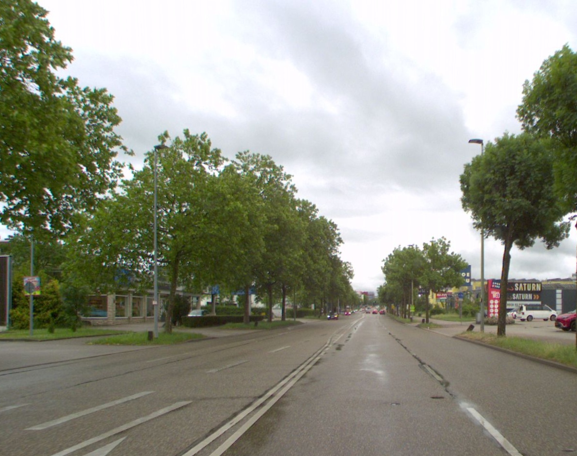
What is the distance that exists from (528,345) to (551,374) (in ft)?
16.4

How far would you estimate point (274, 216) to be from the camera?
42.9 m

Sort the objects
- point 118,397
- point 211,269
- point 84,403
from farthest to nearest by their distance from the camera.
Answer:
point 211,269 > point 118,397 > point 84,403

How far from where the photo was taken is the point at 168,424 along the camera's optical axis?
21.7 ft

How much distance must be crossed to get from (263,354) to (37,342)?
13.4 metres

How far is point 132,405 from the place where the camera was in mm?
8114

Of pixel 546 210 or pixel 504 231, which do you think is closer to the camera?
pixel 546 210

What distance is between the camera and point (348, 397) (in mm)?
7927

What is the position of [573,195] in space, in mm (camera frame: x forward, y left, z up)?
(12984, -8420, 1024)

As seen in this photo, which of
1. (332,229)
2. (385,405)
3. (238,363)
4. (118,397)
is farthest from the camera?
(332,229)

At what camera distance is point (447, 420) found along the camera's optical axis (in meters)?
5.87

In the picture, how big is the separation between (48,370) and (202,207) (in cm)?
1575

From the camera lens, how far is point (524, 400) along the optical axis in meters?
6.69

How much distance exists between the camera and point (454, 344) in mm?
18844

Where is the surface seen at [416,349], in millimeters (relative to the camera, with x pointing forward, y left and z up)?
(17084, -4943, -4535)

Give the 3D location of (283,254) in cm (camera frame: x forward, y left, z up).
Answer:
(4337, 18, -247)

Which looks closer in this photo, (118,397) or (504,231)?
(118,397)

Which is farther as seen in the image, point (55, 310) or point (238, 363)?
point (55, 310)

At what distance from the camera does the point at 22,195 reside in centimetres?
1457

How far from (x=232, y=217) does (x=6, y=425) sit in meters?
20.4

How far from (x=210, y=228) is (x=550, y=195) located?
18.0 m

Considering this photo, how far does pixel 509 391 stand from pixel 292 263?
35.1 meters

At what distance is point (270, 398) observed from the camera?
8.09 m
